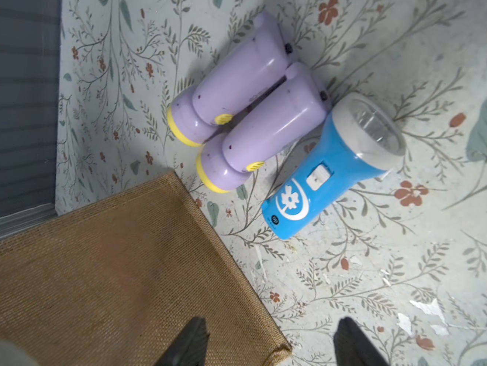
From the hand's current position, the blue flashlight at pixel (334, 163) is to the right.
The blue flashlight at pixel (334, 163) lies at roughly 15 cm from the camera.
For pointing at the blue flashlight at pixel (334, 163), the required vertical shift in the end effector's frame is up.
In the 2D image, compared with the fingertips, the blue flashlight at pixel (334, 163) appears higher.
